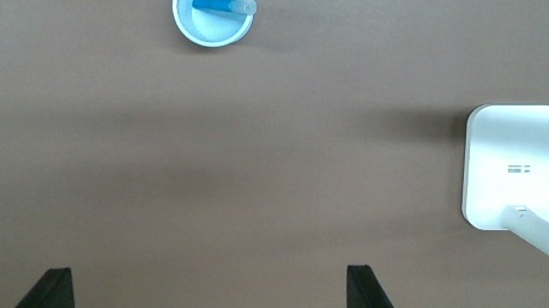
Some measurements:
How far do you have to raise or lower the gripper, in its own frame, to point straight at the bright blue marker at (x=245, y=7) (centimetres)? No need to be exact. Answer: 13 up
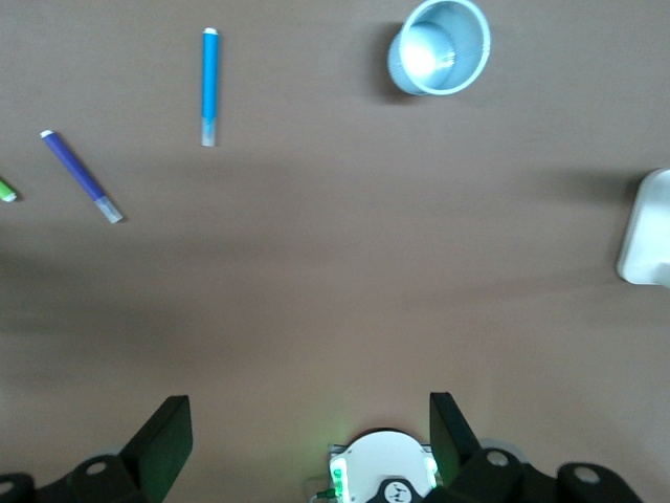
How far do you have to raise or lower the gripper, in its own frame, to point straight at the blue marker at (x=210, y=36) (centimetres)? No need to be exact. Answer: 27 up
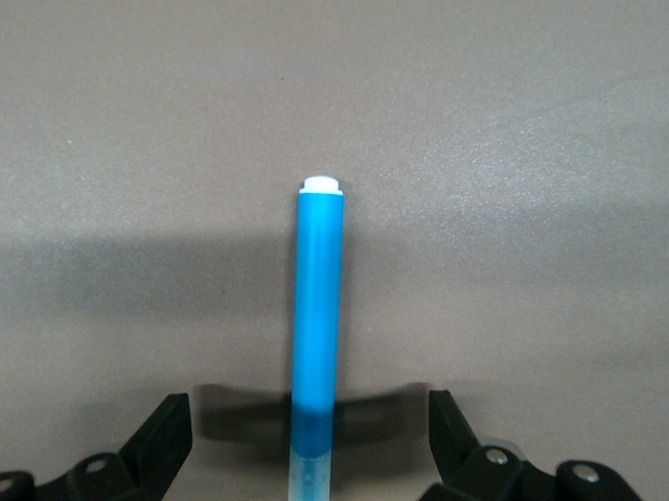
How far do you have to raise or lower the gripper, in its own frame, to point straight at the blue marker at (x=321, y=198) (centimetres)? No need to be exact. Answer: 8 up
